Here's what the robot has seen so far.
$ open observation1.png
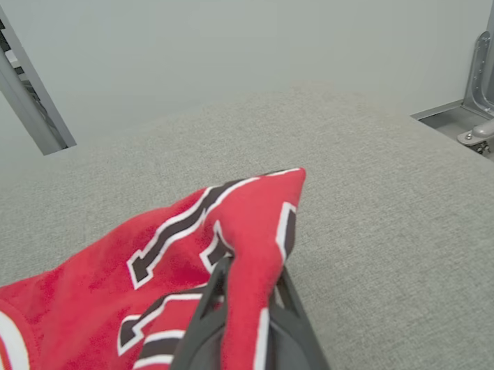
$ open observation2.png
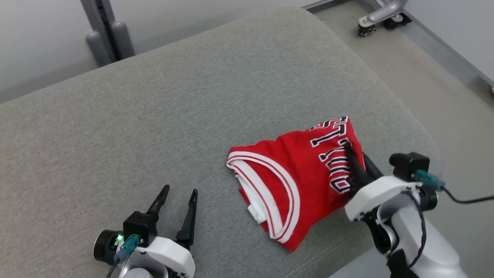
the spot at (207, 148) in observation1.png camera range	0.356 m
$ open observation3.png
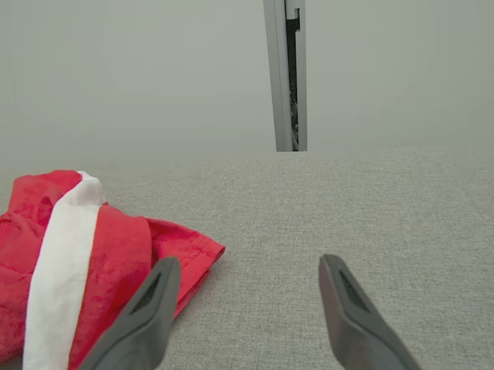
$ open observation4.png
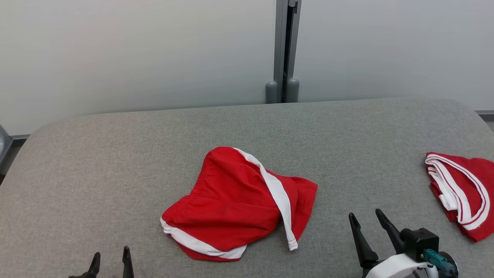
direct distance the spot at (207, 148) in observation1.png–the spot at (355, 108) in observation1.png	0.157 m
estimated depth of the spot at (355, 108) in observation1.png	0.369 m
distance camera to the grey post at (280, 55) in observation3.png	0.681 m
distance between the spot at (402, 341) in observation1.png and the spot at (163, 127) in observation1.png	0.322 m
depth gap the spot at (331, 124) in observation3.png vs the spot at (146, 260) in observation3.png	0.515 m
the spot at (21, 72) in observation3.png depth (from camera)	0.756 m
